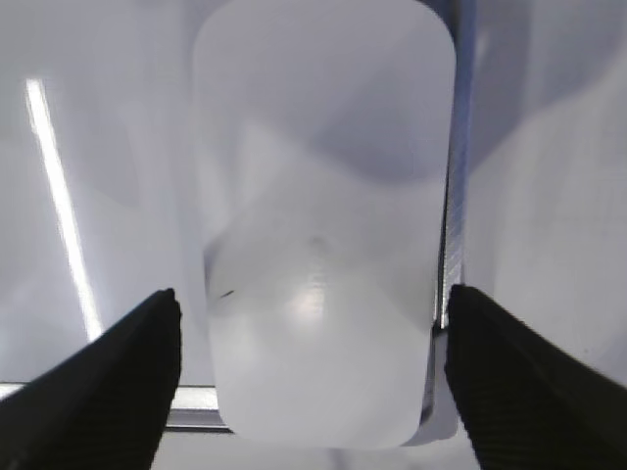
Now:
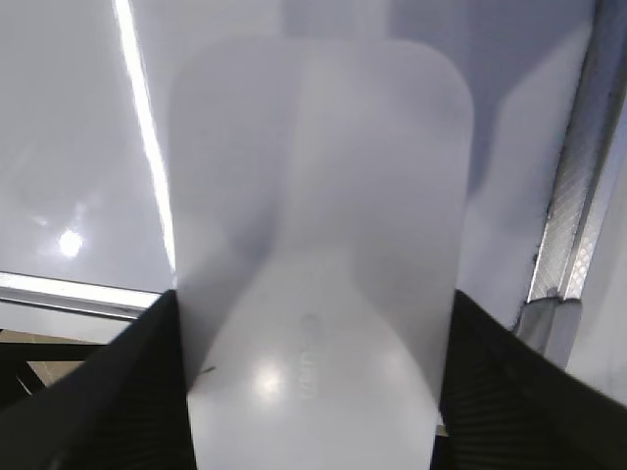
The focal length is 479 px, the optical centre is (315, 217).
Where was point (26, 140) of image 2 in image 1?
out of view
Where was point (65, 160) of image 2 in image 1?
out of view
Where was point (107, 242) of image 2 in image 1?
out of view
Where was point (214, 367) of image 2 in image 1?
moved
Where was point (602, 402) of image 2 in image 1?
on the gripper
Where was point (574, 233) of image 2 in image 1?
[439, 253]
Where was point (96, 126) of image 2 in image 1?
out of view
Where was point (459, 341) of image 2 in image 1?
on the gripper
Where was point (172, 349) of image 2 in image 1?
on the gripper
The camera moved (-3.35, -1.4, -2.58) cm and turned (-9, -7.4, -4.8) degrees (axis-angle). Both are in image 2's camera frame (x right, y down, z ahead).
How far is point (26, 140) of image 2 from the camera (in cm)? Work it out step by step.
In image 1: out of view, so can't triangulate
Depth by eye ≈ 21.2 cm
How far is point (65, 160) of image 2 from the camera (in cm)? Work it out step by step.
In image 1: out of view, so can't triangulate
Depth by eye ≈ 21.3 cm
